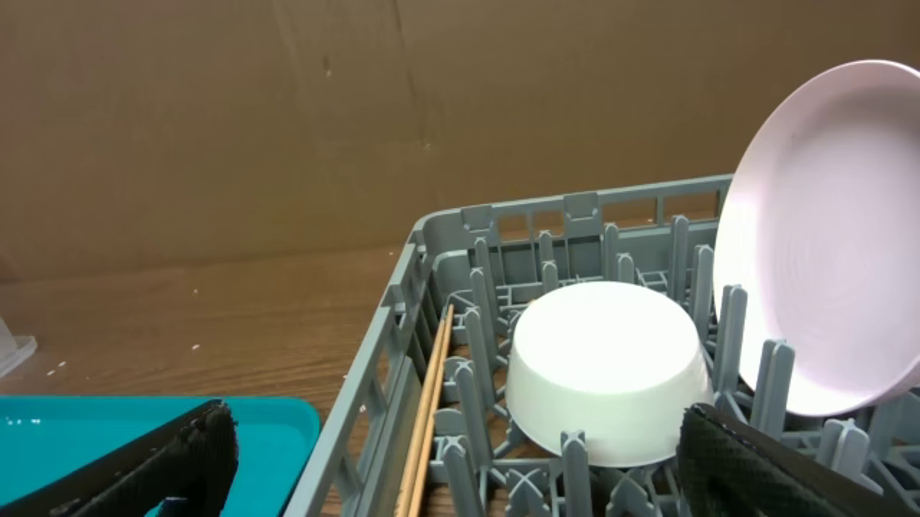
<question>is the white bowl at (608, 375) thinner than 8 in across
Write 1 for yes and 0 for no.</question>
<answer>1</answer>
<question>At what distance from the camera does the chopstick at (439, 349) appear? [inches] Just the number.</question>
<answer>15.1</answer>
